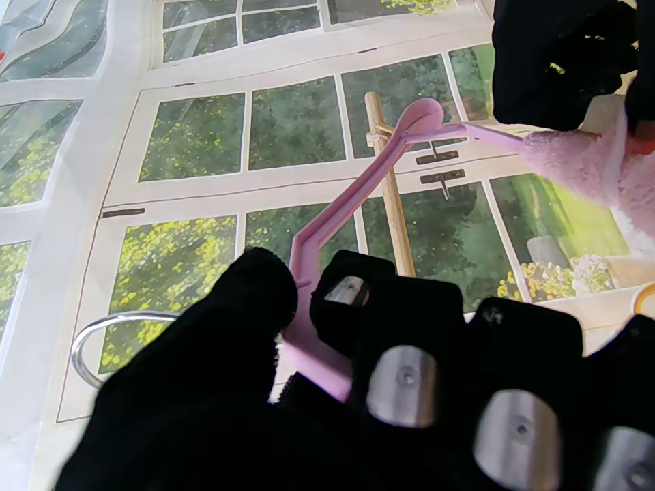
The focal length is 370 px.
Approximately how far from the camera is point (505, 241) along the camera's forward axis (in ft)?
1.77

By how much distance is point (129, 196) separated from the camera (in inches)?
24.94

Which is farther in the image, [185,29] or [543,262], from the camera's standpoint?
[185,29]

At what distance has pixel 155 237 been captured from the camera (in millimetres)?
595

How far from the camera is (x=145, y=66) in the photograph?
77.5cm

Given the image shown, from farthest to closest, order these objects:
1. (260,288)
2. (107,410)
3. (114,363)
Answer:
(114,363) → (260,288) → (107,410)

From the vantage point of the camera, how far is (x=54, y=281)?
57.0 centimetres

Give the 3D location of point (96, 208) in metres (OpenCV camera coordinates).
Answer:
(-0.358, -0.058, 0.626)

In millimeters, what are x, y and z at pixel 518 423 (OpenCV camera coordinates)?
(31, 29, 56)

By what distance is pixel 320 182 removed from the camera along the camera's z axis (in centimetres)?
62.7

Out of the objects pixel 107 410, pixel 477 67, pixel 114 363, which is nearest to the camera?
pixel 107 410

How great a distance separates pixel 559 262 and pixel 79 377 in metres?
0.68

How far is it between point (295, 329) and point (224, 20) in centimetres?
90.6

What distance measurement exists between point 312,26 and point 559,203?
601 millimetres

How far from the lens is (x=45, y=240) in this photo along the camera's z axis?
60.5cm

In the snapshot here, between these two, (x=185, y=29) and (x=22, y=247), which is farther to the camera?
(x=185, y=29)

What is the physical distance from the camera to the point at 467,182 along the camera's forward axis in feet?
1.95

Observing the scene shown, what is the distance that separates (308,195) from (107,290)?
0.32m

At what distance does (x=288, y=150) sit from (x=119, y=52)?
43.8 cm

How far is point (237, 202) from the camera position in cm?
61.8

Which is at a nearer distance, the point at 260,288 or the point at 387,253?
the point at 260,288

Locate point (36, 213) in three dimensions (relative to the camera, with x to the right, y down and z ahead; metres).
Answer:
(-0.449, -0.050, 0.630)

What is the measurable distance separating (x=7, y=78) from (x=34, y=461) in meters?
0.72
